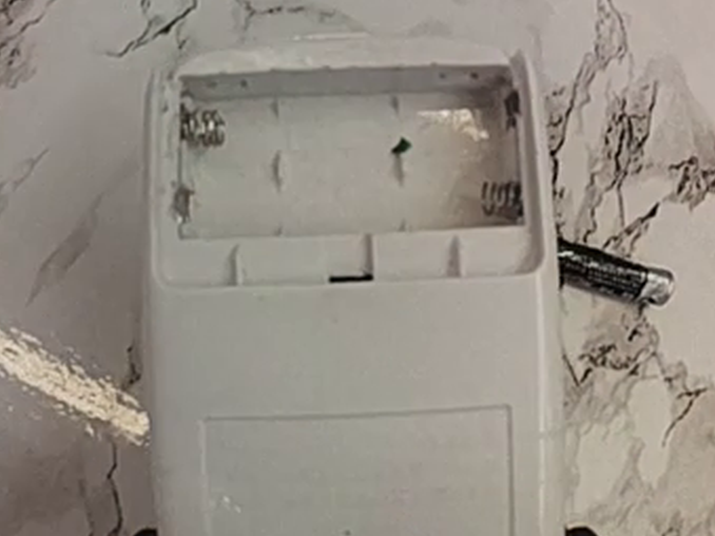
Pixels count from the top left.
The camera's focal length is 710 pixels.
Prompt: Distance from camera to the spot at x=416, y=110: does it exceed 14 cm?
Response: nope

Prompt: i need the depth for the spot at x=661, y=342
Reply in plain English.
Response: Somewhere near 17.9 cm.

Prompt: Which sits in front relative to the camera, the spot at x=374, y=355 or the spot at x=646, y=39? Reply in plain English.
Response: The spot at x=374, y=355 is closer.

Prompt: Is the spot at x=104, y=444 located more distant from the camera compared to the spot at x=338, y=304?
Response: yep

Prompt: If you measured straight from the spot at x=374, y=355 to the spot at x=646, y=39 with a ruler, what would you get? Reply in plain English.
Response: 17.7 cm or so.

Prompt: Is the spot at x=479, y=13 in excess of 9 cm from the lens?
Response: yep

